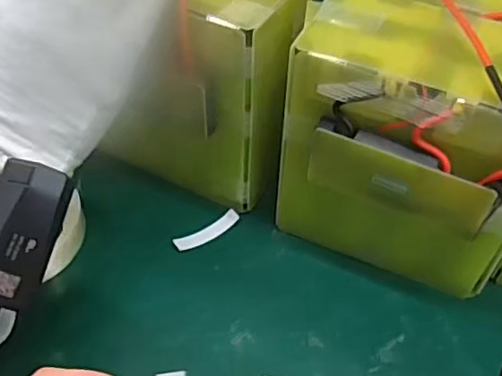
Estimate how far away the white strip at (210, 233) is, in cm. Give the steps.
Endpoints: (176, 249), (239, 215)
Actual span ≈ 5.0 cm
Span in the image = sqrt((239 - 176)^2 + (249 - 215)^2) = 72 px
Focal length ≈ 590 px
Depth = focal length * actual span / span in the image = 590 * 5.0 / 72 = 41.0 cm
